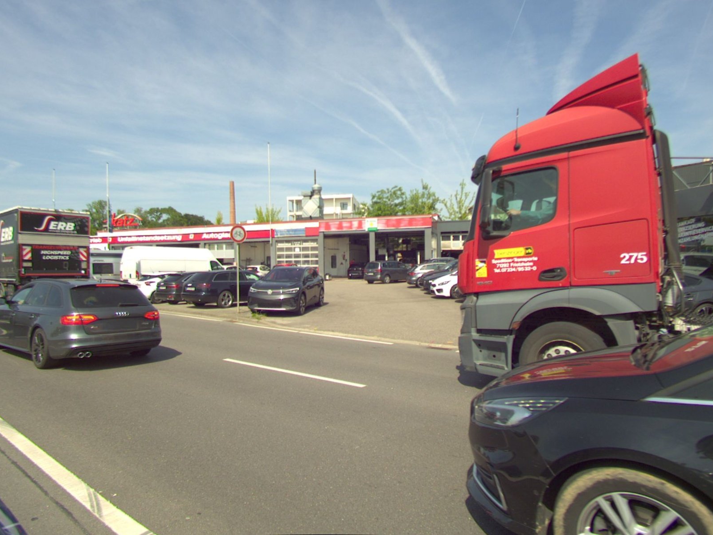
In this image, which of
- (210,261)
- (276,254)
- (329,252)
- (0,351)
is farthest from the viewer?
(329,252)

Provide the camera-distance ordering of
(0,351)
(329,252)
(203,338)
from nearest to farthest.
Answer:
(0,351)
(203,338)
(329,252)

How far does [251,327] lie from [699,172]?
10635 millimetres

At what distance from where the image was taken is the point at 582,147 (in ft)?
17.3

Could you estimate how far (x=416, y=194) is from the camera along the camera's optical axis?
56.7m

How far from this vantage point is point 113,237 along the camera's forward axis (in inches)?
2046

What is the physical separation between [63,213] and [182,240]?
86.9ft

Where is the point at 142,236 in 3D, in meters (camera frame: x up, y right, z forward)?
(2.97, -21.64, 43.51)

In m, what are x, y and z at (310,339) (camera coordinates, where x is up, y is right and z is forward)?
(-1.70, -1.12, 10.79)

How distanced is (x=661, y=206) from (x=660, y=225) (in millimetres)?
230

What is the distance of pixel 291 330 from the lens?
12.2 metres

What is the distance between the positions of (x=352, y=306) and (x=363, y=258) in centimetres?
3085

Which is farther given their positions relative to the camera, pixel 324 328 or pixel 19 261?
pixel 19 261

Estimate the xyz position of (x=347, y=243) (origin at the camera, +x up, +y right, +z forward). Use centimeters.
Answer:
(227, -90, 4381)

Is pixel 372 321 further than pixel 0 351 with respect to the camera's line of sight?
Yes

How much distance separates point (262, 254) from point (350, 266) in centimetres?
1057

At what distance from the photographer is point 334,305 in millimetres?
18974

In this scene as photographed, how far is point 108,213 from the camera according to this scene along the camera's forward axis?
4498cm

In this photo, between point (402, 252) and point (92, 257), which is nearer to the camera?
point (92, 257)

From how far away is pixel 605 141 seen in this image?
5.11 metres

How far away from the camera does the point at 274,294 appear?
14.5 metres

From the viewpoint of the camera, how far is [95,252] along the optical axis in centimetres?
1720

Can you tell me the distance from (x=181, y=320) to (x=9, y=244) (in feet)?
46.6
